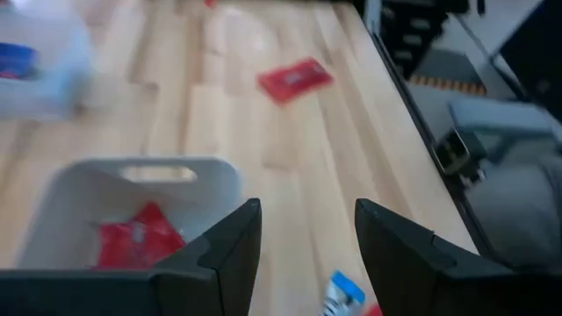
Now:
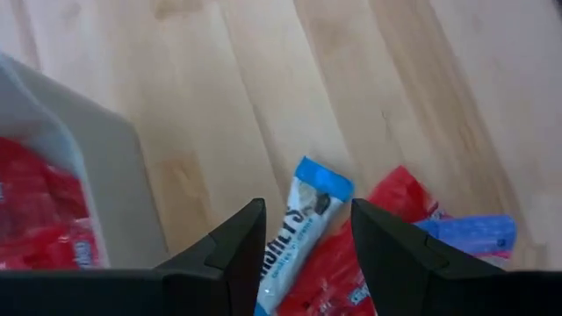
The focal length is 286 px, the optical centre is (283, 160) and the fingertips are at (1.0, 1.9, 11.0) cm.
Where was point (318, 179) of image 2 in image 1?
[346, 287]
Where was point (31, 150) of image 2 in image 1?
[163, 216]
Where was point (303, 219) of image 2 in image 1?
[338, 307]
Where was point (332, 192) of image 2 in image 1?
[353, 295]
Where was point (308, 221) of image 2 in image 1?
[342, 310]
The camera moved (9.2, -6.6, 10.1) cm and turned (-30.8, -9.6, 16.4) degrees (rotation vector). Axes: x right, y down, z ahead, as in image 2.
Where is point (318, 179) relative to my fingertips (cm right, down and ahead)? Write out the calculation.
Match in image 1: (346, 287)
Lens distortion: small
Corrected for the turn = (346, 287) rotated by (30.8, 9.6, -16.4) degrees = (405, 100)
Shift in x = 405 - 318 = 87 px
Pixels from centre = 405 - 283 = 122 px
Depth = (focal length × move right - pixels from centre × move ahead) / shift = (286 × 9.2 - 122 × 10.1) / 87 = (2631.2 - 1232.2) / 87 = 1399 / 87 = 16.1 cm
Right of the camera = (x - centre x) × depth / focal length = (318 - 283) × 16.1 / 286 = 2.0 cm
Down from the camera = (y - centre y) × depth / focal length = (179 - 160) × 16.1 / 286 = 1.1 cm
Offset = (right, down, depth) - fingertips = (2.0, 1.1, 16.1) - (1.0, 1.9, 11.0) = (1.0, -0.8, 5.1) cm
Between the fingers? no
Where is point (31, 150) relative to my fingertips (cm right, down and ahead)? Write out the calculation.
Match in image 1: (163, 216)
Lens distortion: small
Corrected for the turn = (163, 216) rotated by (30.8, 9.6, -16.4) degrees = (213, 85)
Shift in x = 213 - 31 = 182 px
Pixels from centre = 213 - 283 = -70 px
Depth = (focal length × move right - pixels from centre × move ahead) / shift = (286 × 9.2 - (-70) × 10.1) / 182 = (2631.2 - (-707)) / 182 = 3338.2 / 182 = 18.3 cm
Right of the camera ≈ -16.4 cm
Down from the camera ≈ -0.7 cm
Offset = (right, down, depth) - fingertips = (-16.4, -0.7, 18.3) - (1.0, 1.9, 11.0) = (-17.4, -2.6, 7.3) cm
Between the fingers? no
